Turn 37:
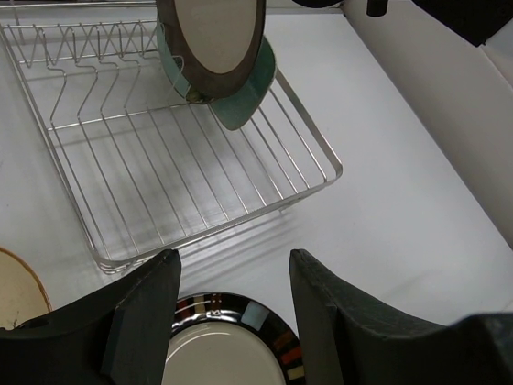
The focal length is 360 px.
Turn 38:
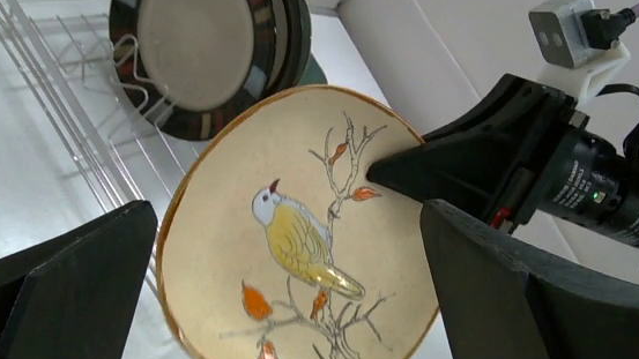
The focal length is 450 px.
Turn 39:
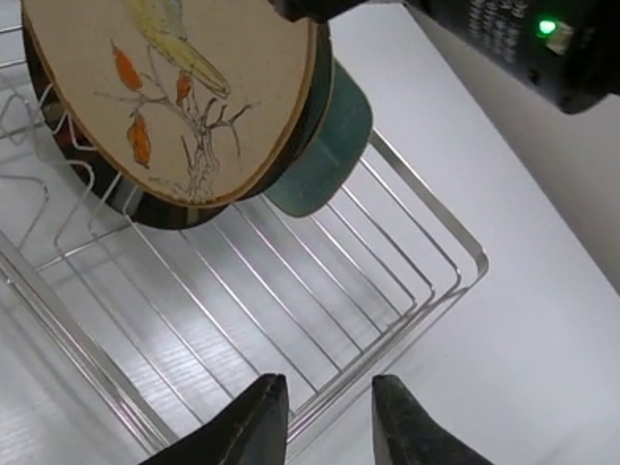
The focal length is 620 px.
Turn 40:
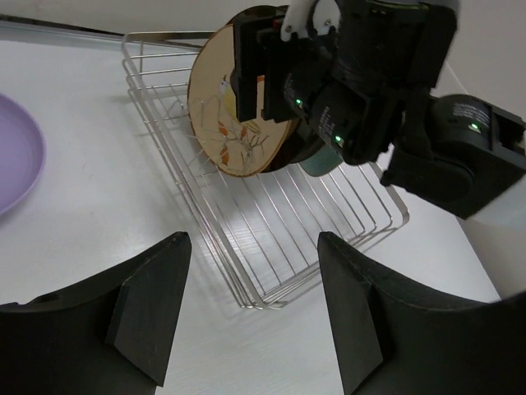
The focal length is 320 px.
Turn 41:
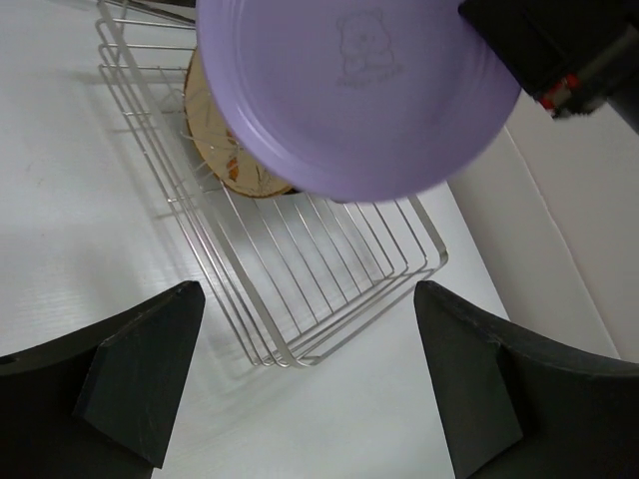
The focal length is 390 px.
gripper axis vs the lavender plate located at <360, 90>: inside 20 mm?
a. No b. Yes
a. No

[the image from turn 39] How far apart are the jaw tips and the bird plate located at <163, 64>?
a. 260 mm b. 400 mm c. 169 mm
a. 260 mm

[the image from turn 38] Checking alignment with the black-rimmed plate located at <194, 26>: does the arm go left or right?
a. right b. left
b. left

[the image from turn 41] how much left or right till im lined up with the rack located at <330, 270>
Right: 17 mm

